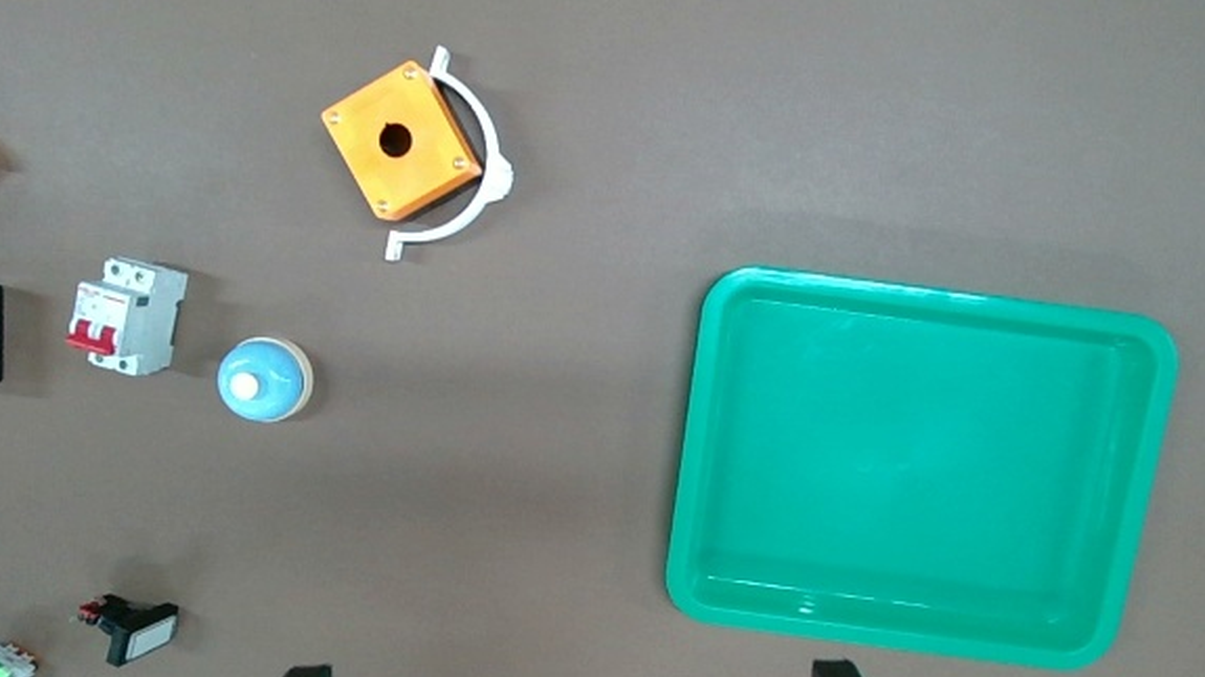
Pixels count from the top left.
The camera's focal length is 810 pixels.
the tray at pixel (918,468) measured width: 33.0 centimeters
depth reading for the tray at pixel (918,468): 60.0 centimeters
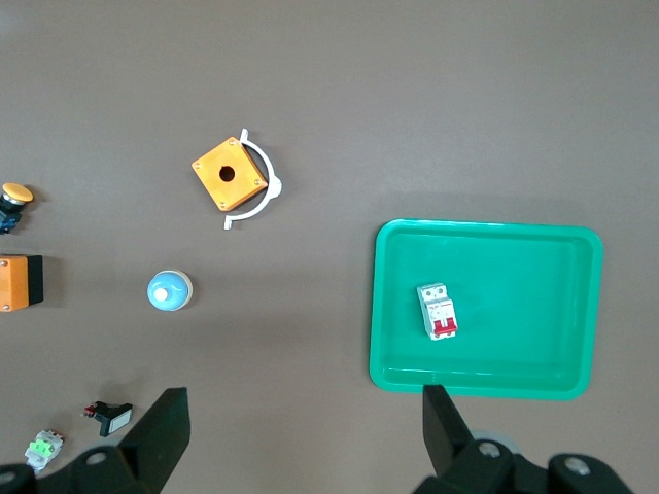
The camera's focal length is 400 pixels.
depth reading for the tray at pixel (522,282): 60.9 centimeters
